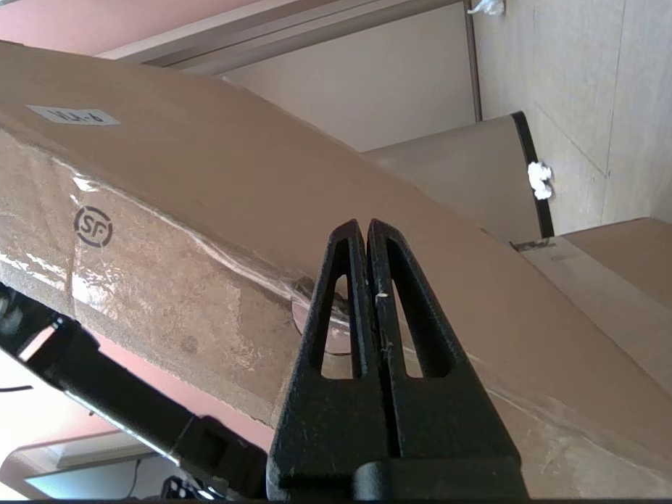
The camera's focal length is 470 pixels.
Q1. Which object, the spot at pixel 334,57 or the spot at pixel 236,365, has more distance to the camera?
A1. the spot at pixel 334,57

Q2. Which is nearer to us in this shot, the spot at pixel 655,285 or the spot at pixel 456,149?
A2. the spot at pixel 655,285

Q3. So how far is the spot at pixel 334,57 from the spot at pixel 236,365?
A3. 92.4 cm

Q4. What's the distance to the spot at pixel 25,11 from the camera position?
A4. 85.2 cm

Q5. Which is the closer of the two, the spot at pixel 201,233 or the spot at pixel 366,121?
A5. the spot at pixel 201,233

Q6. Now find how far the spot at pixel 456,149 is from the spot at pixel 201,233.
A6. 67.3 cm

